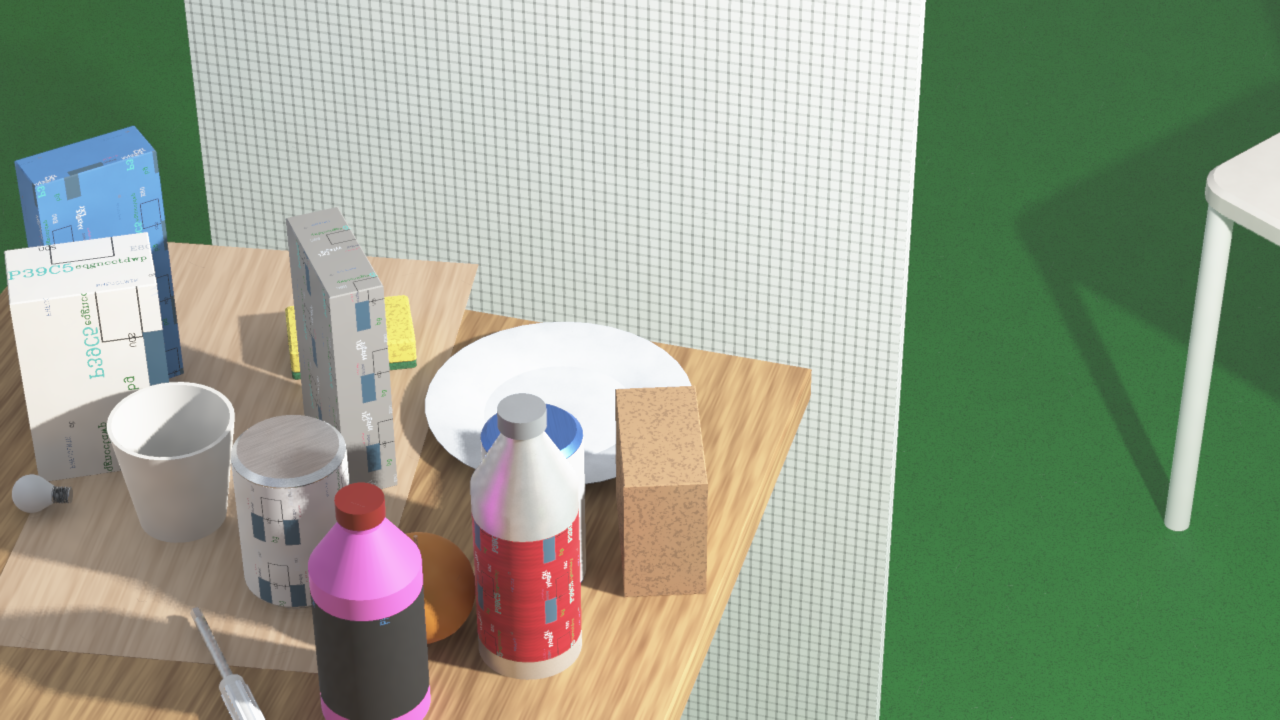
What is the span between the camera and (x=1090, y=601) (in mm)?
3085

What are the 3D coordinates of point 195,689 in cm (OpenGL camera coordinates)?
(-28.3, -21.0, -179.8)

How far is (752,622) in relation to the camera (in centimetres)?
264.5

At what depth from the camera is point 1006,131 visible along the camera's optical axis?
12.652 feet

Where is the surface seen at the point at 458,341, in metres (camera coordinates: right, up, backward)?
(-0.135, 0.014, -2.096)

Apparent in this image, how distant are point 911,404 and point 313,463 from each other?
65.05 inches

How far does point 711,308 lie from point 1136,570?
88.3 cm

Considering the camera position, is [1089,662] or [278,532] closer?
[278,532]

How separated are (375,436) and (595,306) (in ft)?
1.90

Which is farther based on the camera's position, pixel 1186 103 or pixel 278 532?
pixel 1186 103

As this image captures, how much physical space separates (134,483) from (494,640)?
27.7 cm

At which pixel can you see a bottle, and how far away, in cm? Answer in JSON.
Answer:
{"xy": [526, 547], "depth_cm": 173.7}

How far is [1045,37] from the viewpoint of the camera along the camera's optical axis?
4058 millimetres

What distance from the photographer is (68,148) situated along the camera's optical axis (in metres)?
1.95

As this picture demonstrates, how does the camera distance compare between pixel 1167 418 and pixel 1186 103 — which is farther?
pixel 1186 103

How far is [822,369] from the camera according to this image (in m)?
2.45

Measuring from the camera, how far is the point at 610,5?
2.29m

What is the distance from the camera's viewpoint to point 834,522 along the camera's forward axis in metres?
2.54
